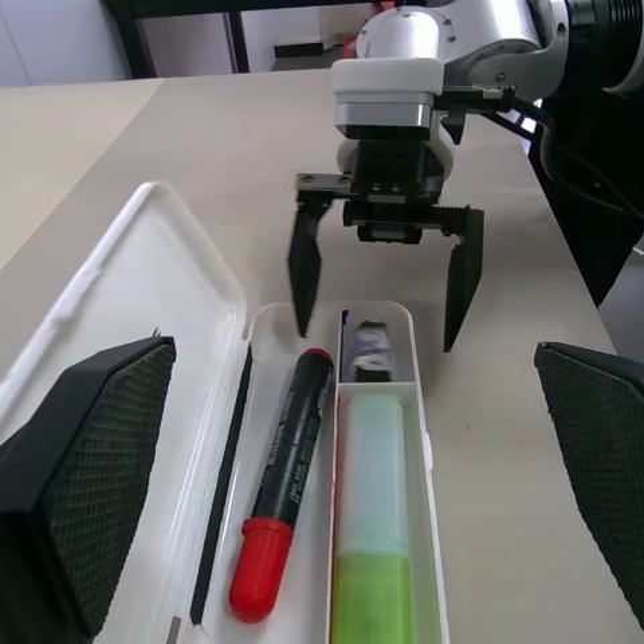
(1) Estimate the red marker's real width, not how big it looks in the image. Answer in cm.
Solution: 1.8 cm
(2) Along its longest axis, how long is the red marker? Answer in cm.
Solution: 12.9 cm
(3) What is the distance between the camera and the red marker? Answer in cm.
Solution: 21.1 cm
